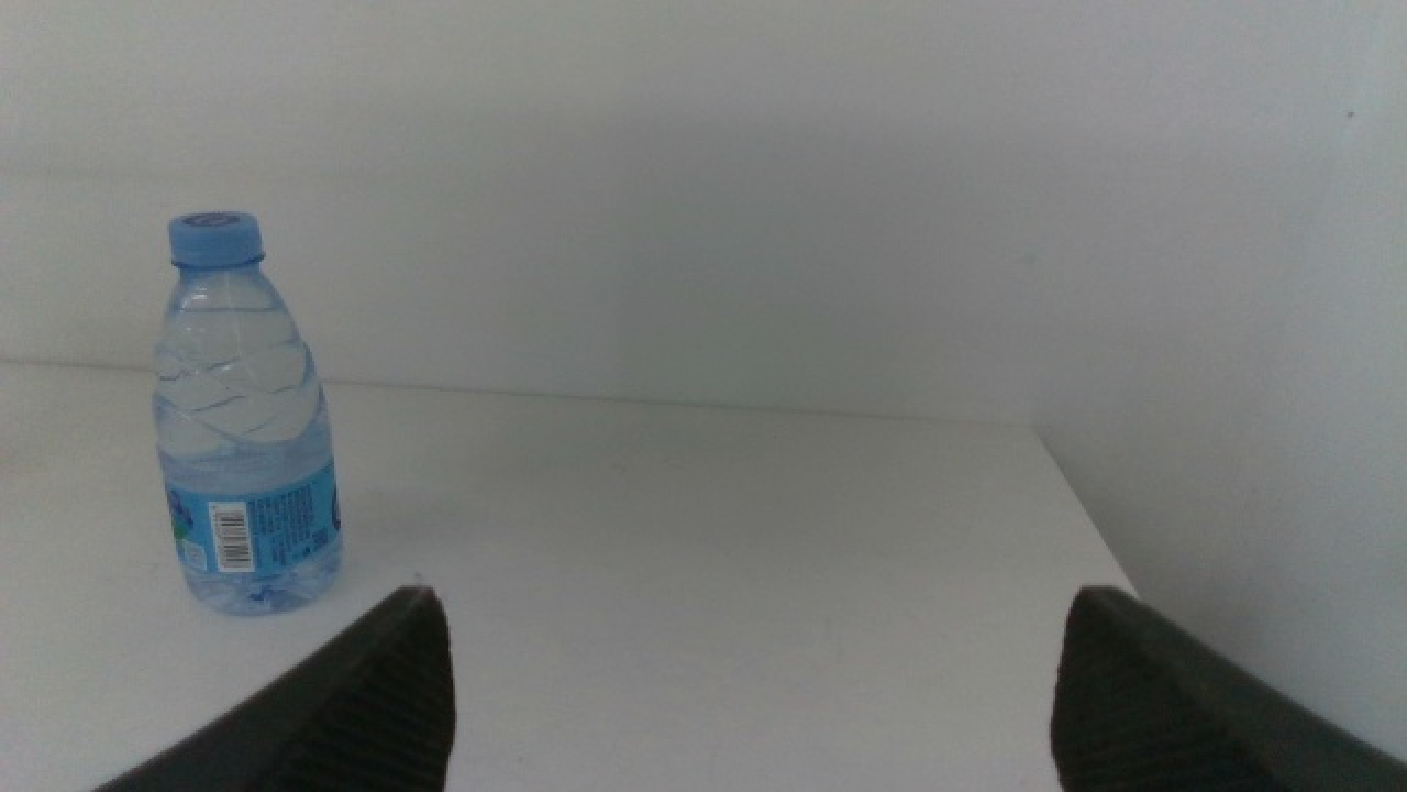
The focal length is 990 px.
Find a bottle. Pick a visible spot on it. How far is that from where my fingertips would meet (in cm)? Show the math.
Where the fingertips would meet: pixel (750, 669), depth ≈ 11.9 cm
Bottle: pixel (236, 399), depth ≈ 38.9 cm
Ahead = object depth - fingertip depth = 38.9 - 11.9 = 27.0 cm
Right of the fingertips ≈ -18.4 cm
Down from the fingertips ≈ -3.3 cm
Straight-line distance = sqrt(ahead^2 + right^2 + down^2) = sqrt(27.0^2 + (-18.4)^2 + (-3.3)^2) = 32.8 cm
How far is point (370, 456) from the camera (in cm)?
56.6
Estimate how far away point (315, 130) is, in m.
0.587
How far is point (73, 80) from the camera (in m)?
0.579
